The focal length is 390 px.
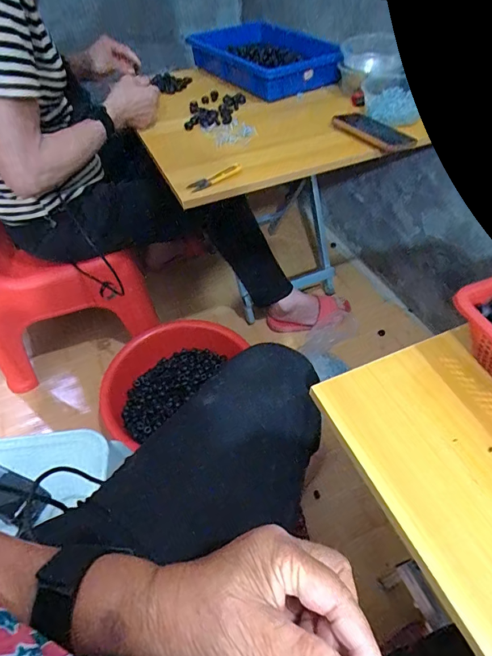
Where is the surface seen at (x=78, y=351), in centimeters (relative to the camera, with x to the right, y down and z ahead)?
(-45.7, 6.4, 106.4)

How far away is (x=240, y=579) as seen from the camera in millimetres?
210

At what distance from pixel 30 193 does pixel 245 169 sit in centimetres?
37.7

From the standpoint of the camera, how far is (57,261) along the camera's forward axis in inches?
32.53

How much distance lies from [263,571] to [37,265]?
2.524 feet

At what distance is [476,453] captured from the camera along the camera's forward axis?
1.133 feet

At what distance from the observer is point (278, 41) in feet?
3.352

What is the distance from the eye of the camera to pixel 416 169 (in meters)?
0.944

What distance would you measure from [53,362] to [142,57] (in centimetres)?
146.0

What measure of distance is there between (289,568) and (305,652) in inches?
1.45

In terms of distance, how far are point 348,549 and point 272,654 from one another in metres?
0.644

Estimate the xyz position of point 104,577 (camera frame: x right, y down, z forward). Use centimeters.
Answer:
(-7.8, 13.8, 21.6)

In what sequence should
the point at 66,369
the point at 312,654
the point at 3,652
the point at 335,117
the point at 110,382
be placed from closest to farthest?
1. the point at 3,652
2. the point at 312,654
3. the point at 335,117
4. the point at 110,382
5. the point at 66,369

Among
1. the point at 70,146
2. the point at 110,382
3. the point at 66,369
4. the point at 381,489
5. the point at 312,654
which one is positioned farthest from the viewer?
the point at 66,369

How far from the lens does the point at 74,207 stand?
751 mm

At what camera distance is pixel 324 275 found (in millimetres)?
1133

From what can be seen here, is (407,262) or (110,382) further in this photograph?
(407,262)

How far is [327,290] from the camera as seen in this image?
3.860ft

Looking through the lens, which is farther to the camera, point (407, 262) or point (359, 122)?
point (407, 262)

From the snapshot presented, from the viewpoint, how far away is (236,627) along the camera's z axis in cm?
19.6

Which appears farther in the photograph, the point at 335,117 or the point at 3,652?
the point at 335,117

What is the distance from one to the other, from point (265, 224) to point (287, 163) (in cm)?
67.9

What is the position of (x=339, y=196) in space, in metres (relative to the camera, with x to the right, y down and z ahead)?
(0.308, -0.433, 1.290)
